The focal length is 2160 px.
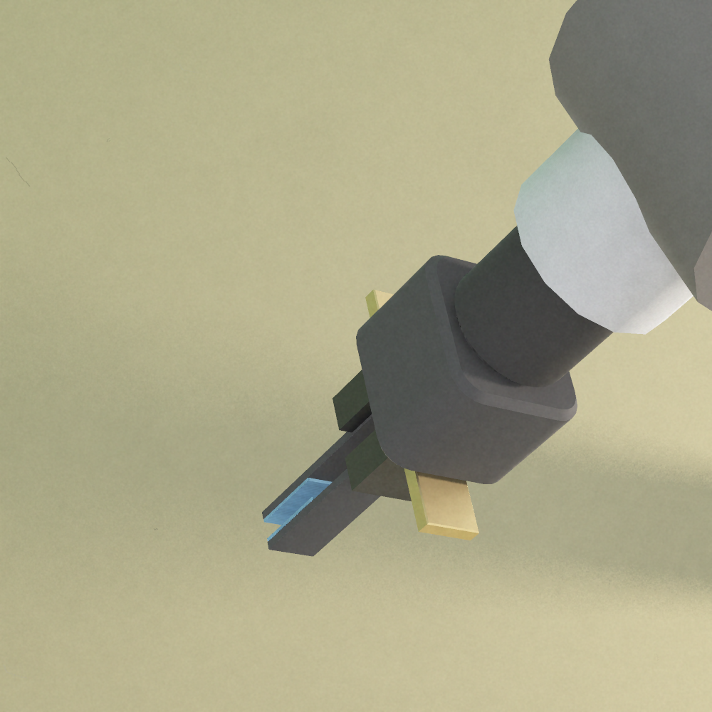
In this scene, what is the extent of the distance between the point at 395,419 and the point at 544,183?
9.9cm

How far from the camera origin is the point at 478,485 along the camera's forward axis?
46.14 inches

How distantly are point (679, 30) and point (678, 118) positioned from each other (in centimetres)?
2.6

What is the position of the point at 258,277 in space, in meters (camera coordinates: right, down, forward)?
(-0.057, -0.046, 1.255)

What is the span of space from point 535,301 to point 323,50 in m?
0.71

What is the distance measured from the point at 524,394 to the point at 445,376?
0.03 meters

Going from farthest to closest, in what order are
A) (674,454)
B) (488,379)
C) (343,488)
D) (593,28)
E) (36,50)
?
(36,50) → (674,454) → (343,488) → (488,379) → (593,28)

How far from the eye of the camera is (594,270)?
25.67 inches

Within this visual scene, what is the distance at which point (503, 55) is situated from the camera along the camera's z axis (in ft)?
4.46

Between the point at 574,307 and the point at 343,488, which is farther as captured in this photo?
the point at 343,488

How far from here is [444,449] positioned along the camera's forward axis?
712mm

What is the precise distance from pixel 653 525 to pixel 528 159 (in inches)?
10.42

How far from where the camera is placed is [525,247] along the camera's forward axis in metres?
0.67

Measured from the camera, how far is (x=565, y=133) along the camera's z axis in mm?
1321

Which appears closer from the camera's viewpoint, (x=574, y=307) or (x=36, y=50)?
(x=574, y=307)

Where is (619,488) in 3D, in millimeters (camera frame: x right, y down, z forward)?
(142, 72, 1172)

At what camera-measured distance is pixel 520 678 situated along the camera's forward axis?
1.10 meters

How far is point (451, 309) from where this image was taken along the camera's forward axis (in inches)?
27.79

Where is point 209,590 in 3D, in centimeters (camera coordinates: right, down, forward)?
(-7.7, 12.3, 113.3)

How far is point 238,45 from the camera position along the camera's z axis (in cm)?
136.3

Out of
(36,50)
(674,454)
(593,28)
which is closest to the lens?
(593,28)

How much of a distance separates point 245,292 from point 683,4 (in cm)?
65.5

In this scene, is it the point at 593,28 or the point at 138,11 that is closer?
the point at 593,28
